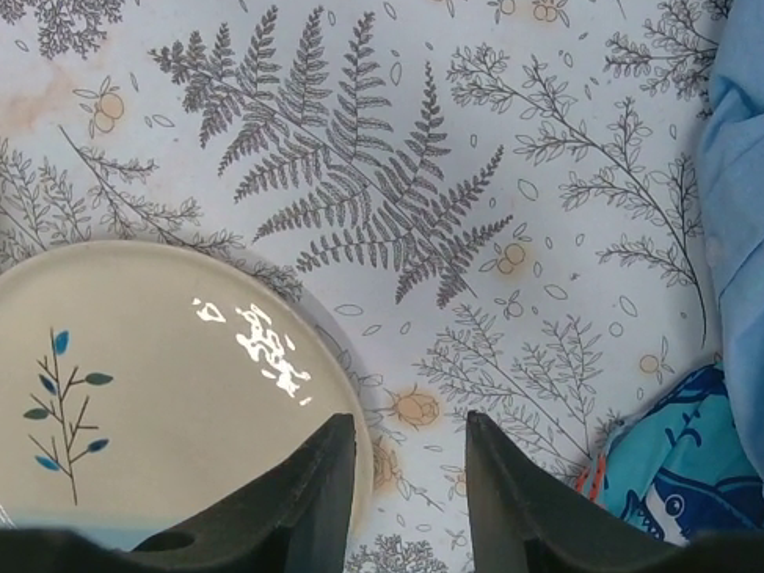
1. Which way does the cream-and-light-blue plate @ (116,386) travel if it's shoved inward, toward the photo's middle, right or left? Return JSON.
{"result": "right"}
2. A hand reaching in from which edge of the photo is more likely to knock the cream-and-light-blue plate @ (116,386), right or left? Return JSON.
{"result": "left"}
